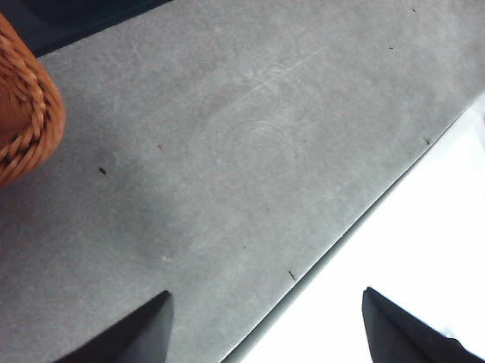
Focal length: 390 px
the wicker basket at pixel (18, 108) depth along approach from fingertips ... 10.3 cm
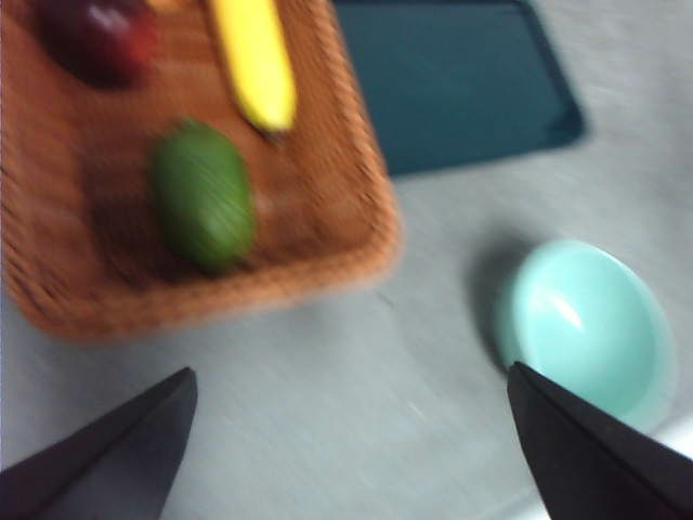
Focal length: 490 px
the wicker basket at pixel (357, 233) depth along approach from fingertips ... 18.1 cm
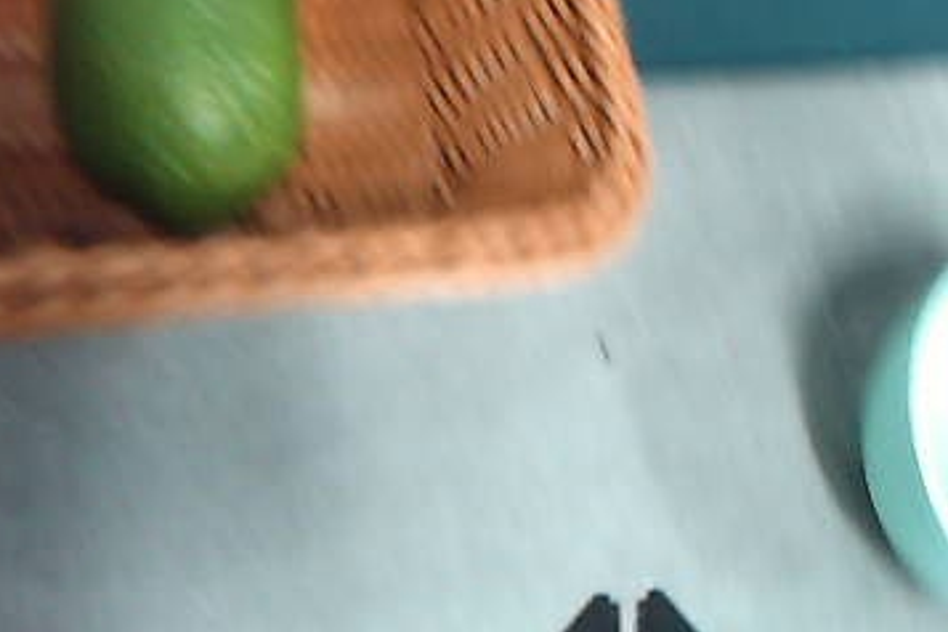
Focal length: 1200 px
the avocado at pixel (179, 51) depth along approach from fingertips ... 16.1 cm
